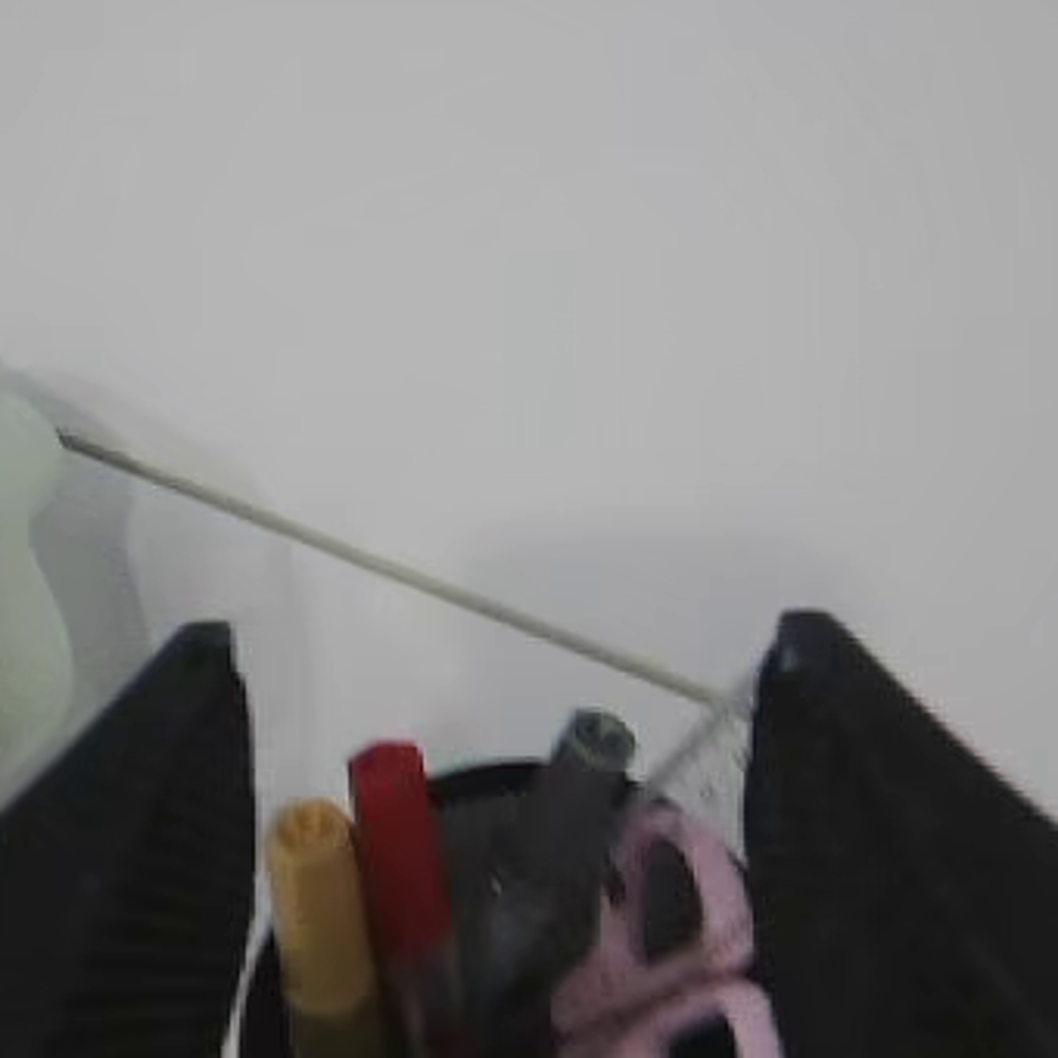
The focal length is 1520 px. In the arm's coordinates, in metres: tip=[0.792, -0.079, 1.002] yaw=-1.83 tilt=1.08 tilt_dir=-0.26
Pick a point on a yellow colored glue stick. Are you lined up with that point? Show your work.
Yellow colored glue stick: at (322, 922)
Going straight down, the gripper lands at: (476, 1051)
Error right in the image ~ -0.022 m
Error up in the image ~ 0.012 m
Image right, in the arm's axes = (cos(yaw), sin(yaw)) = (cos(-1.83), sin(-1.83)) = (-0.256, -0.967)
Image up, in the arm's axes = (-sin(yaw), cos(yaw)) = (0.967, -0.256)
Move = error right * image right + error up * image up = -0.022 * (-0.256, -0.967) + 0.012 * (0.967, -0.256) = (0.017, 0.018) m
New position = tip + move = (0.792, -0.079) + (0.017, 0.018) = (0.809, -0.061) m
Distance to move = sqrt(0.017**2 + 0.018**2) = 0.025 m
Lined up (within 0.02 m)? 0.025 >= 0.02, so no
